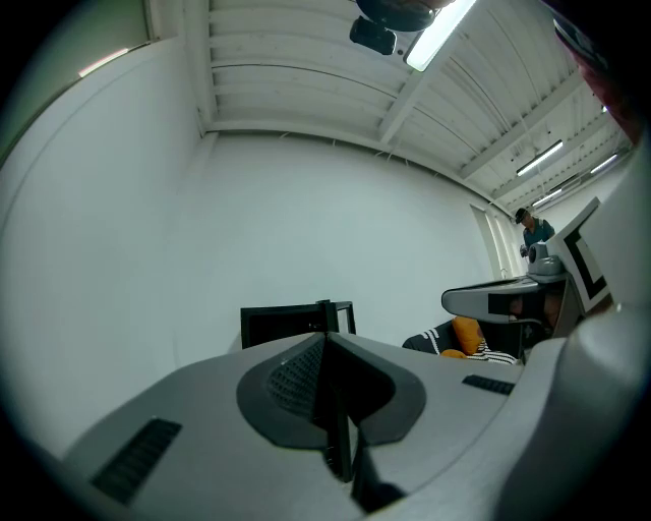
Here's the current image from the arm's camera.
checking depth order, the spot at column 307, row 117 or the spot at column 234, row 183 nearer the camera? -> For the spot at column 307, row 117 versus the spot at column 234, row 183, closer to the camera is the spot at column 234, row 183.
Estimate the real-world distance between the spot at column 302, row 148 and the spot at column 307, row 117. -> A straight line from the spot at column 302, row 148 to the spot at column 307, row 117 would be 0.37 metres long.
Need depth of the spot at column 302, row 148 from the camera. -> The estimated depth of the spot at column 302, row 148 from the camera is 1.45 metres.
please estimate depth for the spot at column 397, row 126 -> As far as I can tell, the spot at column 397, row 126 is 1.35 metres from the camera.
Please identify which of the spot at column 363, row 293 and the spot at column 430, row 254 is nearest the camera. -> Looking at the spot at column 363, row 293 and the spot at column 430, row 254, the camera sits closer to the spot at column 363, row 293.
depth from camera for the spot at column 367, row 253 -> The photo places the spot at column 367, row 253 at a depth of 1.29 metres.
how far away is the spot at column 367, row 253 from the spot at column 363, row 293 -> A straight line from the spot at column 363, row 293 to the spot at column 367, row 253 would be 0.34 metres long.
